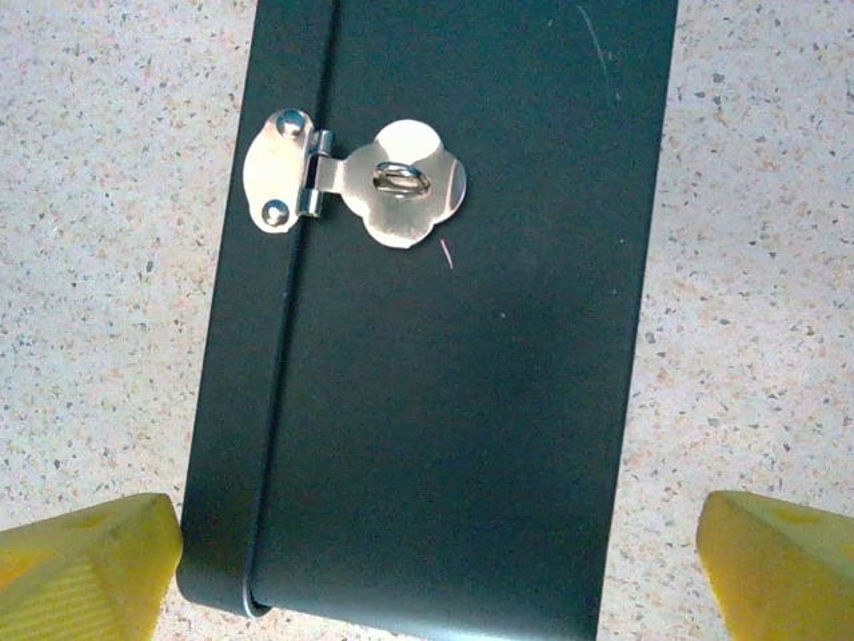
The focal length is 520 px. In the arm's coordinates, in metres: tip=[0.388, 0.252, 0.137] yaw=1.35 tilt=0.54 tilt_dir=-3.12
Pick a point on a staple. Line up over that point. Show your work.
Staple: pixel (400, 176)
Going straight down, the gripper lands at: (436, 520)
Offset right in the image ≈ -0.004 m
Offset up in the image ≈ 0.061 m
Image right, in the arm's axes = (cos(yaw), sin(yaw)) = (cos(1.35), sin(1.35)) = (0.219, 0.976)
Image up, in the arm's axes = (-sin(yaw), cos(yaw)) = (-0.976, 0.219)
Move = offset right × image right + offset up × image up = -0.004 × (0.219, 0.976) + 0.061 × (-0.976, 0.219) = (-0.060, 0.009) m
Goal = tip + move = (0.388, 0.252) + (-0.060, 0.009) = (0.328, 0.261) m
Length of the move = √((-0.060)² + 0.009²) = 0.061 m
Already lined up (within 0.02 m)? 0.061 ≥ 0.02, so no
